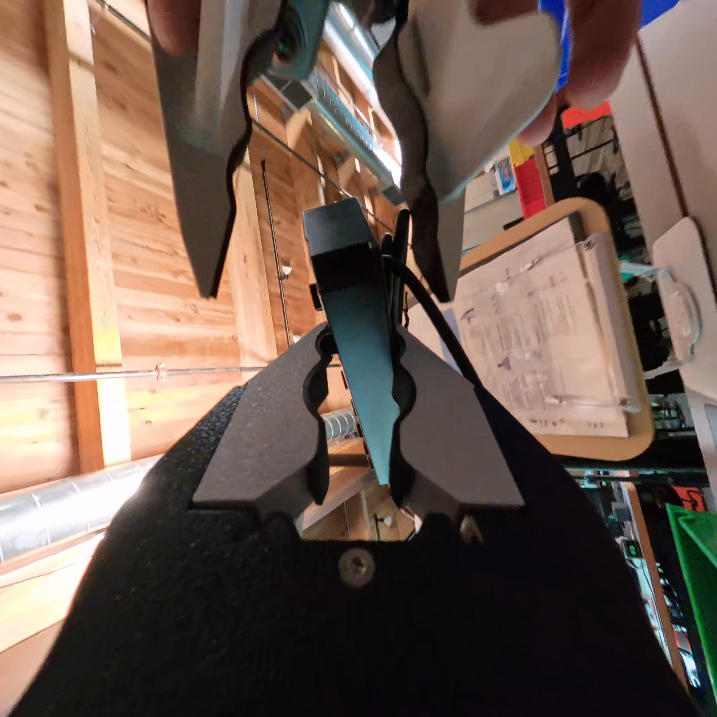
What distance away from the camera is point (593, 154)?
12.120ft

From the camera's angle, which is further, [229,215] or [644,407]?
[644,407]

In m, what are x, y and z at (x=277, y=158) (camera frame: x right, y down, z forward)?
(-1.096, -2.691, 4.111)

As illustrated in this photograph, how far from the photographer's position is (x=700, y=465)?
64.2 centimetres

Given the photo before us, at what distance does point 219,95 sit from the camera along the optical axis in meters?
0.08

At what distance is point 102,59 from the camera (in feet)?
8.11

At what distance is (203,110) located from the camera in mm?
79

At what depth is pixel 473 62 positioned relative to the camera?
93 mm

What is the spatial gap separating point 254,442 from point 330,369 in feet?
12.78

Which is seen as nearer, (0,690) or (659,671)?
(659,671)

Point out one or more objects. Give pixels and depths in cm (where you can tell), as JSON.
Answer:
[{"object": "bundled black cable", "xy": [434, 313]}, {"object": "document stand", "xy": [546, 329], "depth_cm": 43.7}, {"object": "long black USB hub", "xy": [342, 263], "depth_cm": 9.3}]

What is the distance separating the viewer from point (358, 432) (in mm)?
3531

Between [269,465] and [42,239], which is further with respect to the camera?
[42,239]

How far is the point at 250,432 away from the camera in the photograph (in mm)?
79

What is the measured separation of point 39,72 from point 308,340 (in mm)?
3538

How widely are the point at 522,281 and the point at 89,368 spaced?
2296mm

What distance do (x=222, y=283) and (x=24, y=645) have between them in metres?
2.60

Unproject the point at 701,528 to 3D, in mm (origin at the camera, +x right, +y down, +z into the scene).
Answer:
(264, 131, 235)
